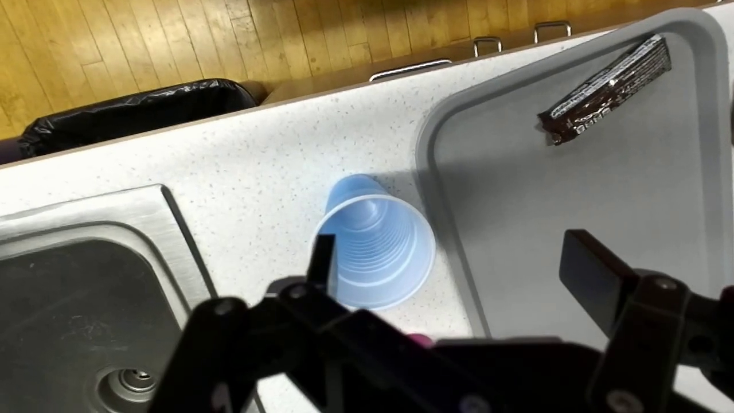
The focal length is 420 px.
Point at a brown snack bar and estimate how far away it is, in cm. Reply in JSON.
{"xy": [640, 65], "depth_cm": 36.9}
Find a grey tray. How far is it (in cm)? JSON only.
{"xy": [633, 182], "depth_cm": 43.8}
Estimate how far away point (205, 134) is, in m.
0.37
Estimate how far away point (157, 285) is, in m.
0.42
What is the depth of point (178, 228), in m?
0.39
